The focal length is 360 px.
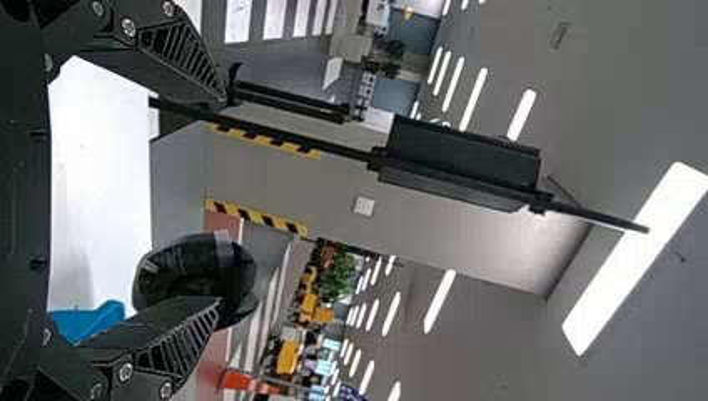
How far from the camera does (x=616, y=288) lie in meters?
2.04

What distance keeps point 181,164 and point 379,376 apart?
7.14 metres

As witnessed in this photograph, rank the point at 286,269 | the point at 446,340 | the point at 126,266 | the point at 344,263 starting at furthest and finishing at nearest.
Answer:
the point at 344,263, the point at 286,269, the point at 446,340, the point at 126,266

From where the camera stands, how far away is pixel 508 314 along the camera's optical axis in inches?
125.55

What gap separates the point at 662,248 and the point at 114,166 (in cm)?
234.3

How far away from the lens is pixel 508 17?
5466mm

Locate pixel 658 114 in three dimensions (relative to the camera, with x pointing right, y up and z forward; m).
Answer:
(1.784, 0.494, 2.102)

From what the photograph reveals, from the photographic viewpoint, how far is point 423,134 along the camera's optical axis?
165.3 cm

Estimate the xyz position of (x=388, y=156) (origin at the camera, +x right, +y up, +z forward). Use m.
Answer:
(0.153, 0.193, 1.652)

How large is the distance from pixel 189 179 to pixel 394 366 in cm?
579.4

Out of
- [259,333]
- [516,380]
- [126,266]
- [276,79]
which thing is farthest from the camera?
[259,333]

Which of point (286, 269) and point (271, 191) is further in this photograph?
point (286, 269)

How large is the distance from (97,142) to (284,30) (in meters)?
3.37

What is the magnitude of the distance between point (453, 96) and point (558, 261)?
597.7 centimetres

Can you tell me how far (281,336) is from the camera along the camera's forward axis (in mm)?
8607

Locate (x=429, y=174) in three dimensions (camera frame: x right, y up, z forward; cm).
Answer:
(33.4, 10.6, 160.7)

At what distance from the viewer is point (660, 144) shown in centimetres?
202.7

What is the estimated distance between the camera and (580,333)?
2230 millimetres

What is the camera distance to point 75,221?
44.7 centimetres

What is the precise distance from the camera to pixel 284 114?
2.63 metres

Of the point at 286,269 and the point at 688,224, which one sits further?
the point at 286,269

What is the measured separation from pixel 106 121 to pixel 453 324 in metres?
4.58

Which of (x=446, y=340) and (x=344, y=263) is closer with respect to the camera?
(x=446, y=340)
